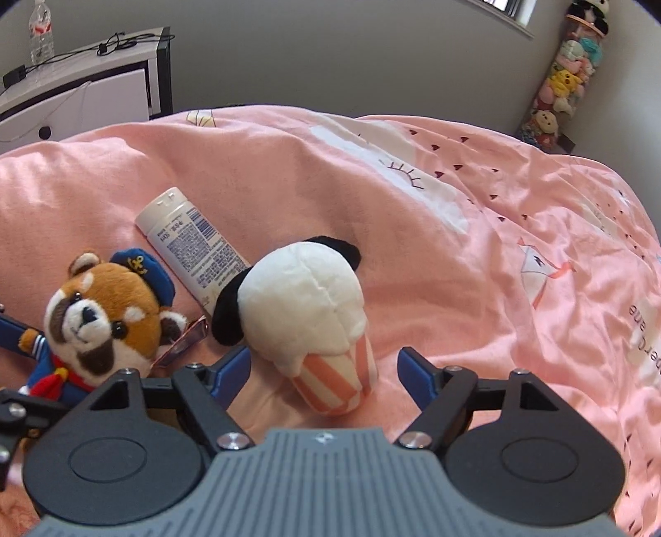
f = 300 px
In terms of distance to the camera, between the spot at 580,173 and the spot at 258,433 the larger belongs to the spot at 580,173.
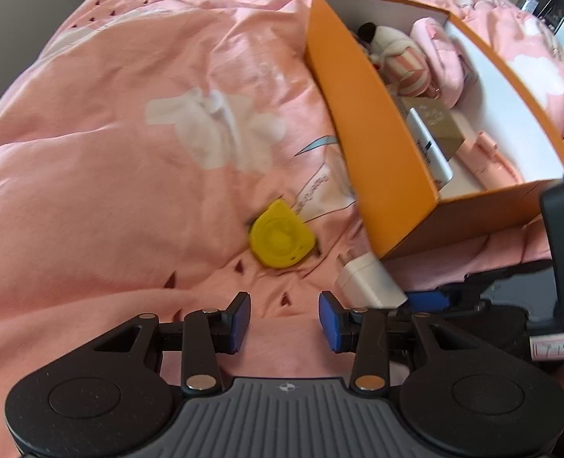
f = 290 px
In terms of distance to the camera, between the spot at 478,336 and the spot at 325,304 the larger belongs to the spot at 325,304.
